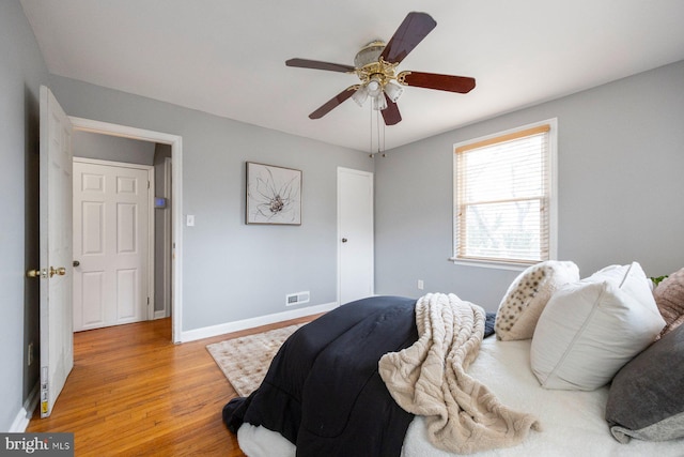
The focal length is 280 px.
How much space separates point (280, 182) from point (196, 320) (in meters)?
1.82

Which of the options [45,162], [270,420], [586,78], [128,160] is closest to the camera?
[270,420]

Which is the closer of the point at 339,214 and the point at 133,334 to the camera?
the point at 133,334

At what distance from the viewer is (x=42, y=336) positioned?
1.68 m

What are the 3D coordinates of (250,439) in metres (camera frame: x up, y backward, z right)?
(-1.10, -1.47, -0.48)

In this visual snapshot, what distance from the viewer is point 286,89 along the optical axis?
2553 mm

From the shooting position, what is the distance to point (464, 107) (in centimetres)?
291

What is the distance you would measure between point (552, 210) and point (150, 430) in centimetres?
362

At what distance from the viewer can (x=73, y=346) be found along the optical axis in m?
2.56

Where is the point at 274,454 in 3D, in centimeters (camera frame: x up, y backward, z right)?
(-108, -135, -32)

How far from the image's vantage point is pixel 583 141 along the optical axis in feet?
8.52

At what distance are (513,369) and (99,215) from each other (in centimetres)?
428

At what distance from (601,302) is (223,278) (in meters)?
3.16

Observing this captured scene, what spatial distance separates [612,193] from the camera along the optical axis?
244 centimetres

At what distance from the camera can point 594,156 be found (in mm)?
2531

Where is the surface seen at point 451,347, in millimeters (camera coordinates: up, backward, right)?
(-495, -1178, 457)

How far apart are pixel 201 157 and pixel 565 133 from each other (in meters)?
3.66

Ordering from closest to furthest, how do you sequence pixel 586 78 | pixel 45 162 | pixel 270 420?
1. pixel 270 420
2. pixel 45 162
3. pixel 586 78

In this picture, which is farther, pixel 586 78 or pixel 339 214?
pixel 339 214

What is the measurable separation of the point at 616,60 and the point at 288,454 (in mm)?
3390

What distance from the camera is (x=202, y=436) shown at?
160 centimetres

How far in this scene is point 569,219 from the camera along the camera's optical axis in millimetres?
2676
